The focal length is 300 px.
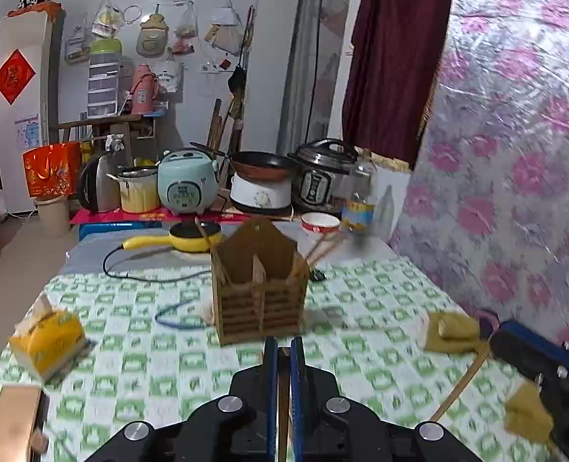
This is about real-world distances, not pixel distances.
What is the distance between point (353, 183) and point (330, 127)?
636 mm

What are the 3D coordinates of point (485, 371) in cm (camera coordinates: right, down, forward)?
(37.6, 24.6, 42.2)

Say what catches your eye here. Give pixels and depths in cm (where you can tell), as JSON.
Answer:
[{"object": "wooden utensil holder", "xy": [259, 297], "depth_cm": 45.1}, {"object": "green checked tablecloth", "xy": [126, 367], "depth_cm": 38.0}, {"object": "brown case", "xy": [13, 436]}]

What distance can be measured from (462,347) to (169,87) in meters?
2.435

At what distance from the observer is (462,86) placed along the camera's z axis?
646mm

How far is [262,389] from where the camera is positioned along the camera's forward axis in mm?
81

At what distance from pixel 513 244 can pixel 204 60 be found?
242.4 centimetres

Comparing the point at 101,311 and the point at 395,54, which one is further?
the point at 395,54

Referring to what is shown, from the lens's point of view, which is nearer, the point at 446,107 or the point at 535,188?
the point at 535,188

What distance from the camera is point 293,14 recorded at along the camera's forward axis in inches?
77.00

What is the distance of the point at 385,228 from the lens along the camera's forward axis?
3.594 ft

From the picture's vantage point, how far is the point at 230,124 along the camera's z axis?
237.8cm

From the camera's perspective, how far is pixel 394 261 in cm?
81.8

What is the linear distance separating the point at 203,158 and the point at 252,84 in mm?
1493

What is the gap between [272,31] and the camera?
6.541 feet

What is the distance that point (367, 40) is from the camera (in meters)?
1.051

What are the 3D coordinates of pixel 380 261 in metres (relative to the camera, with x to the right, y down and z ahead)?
(0.267, 0.080, 0.808)

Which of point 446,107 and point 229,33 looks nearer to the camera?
point 446,107
